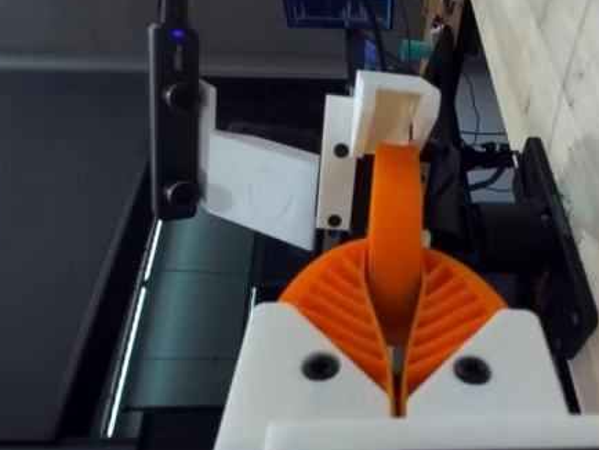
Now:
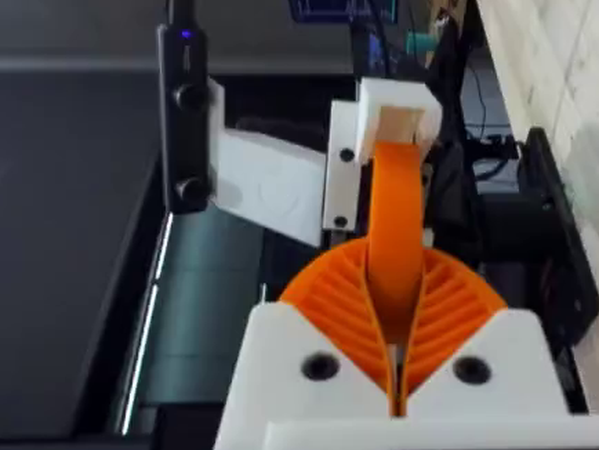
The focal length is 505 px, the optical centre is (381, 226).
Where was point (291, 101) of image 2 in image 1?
[284, 105]
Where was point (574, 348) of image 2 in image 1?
[570, 360]
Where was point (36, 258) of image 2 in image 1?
[22, 259]
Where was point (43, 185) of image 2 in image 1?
[30, 185]
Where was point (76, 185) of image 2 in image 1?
[64, 186]
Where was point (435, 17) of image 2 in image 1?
[430, 24]
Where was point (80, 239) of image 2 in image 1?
[67, 240]
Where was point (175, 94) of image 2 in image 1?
[166, 93]
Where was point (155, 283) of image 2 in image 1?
[143, 287]
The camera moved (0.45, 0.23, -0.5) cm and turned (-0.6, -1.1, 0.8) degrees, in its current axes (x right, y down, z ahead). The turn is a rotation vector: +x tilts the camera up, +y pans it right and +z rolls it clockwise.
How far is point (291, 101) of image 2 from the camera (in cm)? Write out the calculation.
Match in image 1: (284, 105)
Lens distortion: small
With the camera's turn undone = (284, 105) rotated by (0.6, 1.1, -0.8) degrees = (292, 101)
Disparity in x = 292 − 291 = 1 px, too small to triangulate
Depth by eye ≈ 411.9 cm
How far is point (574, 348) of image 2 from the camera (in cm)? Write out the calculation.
Match in image 1: (570, 360)
Lens distortion: small
With the camera's turn undone = (570, 360) rotated by (0.6, 1.1, -0.8) degrees = (582, 353)
Disparity in x = 582 − 574 = 8 px, too small to triangulate
Depth by eye ≈ 42.0 cm
